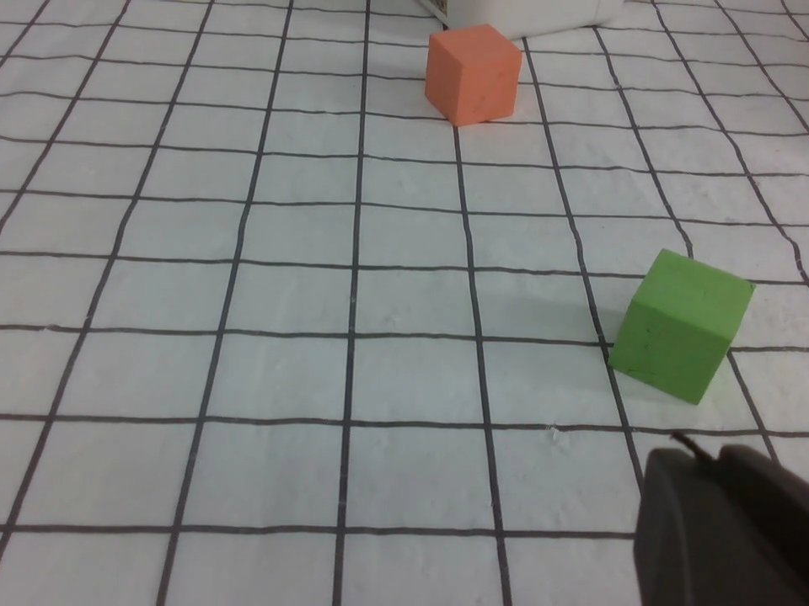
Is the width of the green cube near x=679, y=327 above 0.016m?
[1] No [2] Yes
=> 2
